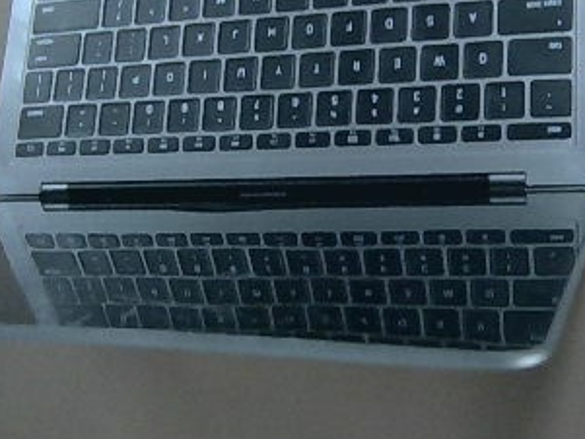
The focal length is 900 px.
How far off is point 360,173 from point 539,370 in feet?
0.364

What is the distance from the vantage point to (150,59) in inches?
17.42

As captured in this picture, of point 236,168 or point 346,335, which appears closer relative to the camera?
point 346,335

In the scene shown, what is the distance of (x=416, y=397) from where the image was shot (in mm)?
371

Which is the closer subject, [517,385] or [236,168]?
[517,385]

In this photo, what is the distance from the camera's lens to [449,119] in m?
0.377

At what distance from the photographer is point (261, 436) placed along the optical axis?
1.296 ft

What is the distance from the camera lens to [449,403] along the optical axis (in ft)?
1.199

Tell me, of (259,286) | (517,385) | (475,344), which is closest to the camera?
(475,344)

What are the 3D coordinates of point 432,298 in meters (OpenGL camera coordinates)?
(0.033, -0.019, -0.211)

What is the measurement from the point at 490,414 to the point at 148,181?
0.624 ft

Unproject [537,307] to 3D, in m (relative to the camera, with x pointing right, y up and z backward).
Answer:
(0.054, -0.020, -0.195)

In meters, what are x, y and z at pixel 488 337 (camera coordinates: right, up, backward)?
(0.039, -0.023, -0.178)

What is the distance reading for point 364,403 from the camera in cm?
38.0

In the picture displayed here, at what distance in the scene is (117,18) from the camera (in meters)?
0.454

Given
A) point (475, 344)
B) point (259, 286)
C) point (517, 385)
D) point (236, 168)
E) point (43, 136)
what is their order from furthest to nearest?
1. point (43, 136)
2. point (236, 168)
3. point (517, 385)
4. point (259, 286)
5. point (475, 344)

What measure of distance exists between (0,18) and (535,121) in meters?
0.297

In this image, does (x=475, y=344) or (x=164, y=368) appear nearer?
(x=475, y=344)

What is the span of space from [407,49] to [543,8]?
0.061m

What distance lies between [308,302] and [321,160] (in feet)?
0.611

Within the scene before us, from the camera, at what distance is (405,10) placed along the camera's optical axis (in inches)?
15.48

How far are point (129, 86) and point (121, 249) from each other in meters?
0.159

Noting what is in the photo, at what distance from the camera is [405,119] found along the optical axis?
1.262 ft
